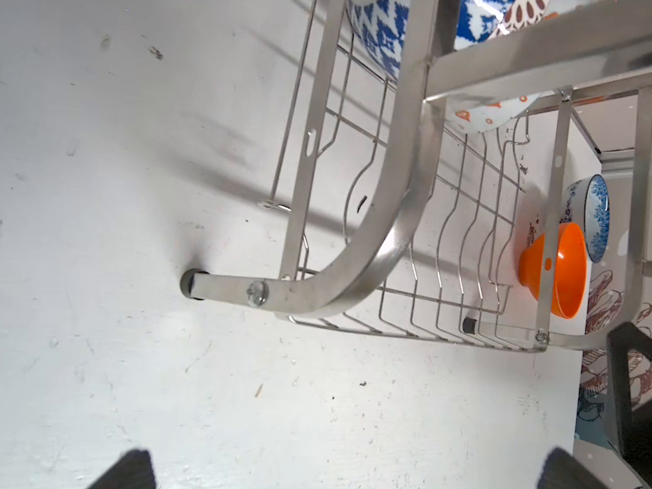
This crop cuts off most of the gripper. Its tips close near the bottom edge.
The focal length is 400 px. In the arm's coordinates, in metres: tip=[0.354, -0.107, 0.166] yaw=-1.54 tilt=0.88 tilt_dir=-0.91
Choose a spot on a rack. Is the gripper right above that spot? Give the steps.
Rack: pixel (625, 62)
Going straight down, the gripper lands at: (125, 348)
Gap right in the picture ≈ 0.041 m
Gap up in the picture ≈ 0.088 m
Picture right, in the arm's axes = (cos(yaw), sin(yaw)) = (cos(-1.54), sin(-1.54)) = (0.031, -1.000)
Picture up, in the arm's axes = (-sin(yaw), cos(yaw)) = (1.000, 0.031)
Move = gap right × picture right + gap up × picture up = 0.041 × (0.031, -1.000) + 0.088 × (1.000, 0.031) = (0.089, -0.038) m
Goal = tip + move = (0.354, -0.107) + (0.089, -0.038) = (0.443, -0.145) m
Length of the move = √(0.089² + (-0.038)²) = 0.097 m
Lined up (within 0.02 m)? 0.097 ≥ 0.02, so no
